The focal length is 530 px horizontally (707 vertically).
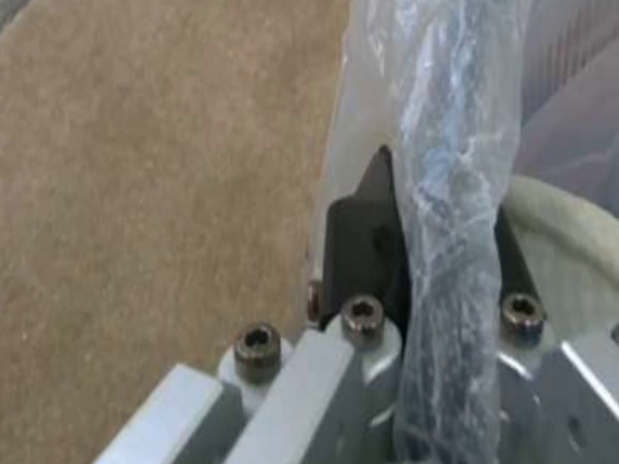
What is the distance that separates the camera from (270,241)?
508mm

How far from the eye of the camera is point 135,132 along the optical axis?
0.521 meters

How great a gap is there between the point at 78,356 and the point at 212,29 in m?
0.322

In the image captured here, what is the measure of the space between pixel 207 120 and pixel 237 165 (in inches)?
2.00

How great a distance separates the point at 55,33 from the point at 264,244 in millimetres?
270

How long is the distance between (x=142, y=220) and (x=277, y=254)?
12.2cm

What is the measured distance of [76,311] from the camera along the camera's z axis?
43.1cm

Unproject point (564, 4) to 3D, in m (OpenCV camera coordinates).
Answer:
(0.077, -0.052, 0.151)

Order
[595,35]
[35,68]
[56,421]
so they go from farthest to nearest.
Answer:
[35,68] → [56,421] → [595,35]

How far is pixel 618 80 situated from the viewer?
17.5cm

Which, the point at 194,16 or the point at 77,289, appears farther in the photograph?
the point at 194,16

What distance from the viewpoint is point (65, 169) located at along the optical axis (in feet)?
1.587

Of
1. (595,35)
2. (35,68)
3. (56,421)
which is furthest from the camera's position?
(35,68)

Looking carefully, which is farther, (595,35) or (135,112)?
(135,112)

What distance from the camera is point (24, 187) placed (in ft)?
1.530

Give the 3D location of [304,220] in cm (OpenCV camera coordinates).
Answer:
(-0.4, -0.9, 52.8)

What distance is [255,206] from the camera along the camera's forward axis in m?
0.521

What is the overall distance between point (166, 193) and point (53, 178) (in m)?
0.094

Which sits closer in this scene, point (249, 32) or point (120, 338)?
point (120, 338)

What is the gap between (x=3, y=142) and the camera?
18.86 inches

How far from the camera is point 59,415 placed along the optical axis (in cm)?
39.6

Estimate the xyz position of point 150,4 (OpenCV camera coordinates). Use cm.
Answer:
(-17.8, -19.4, 60.5)

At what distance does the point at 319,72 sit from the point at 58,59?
0.276m
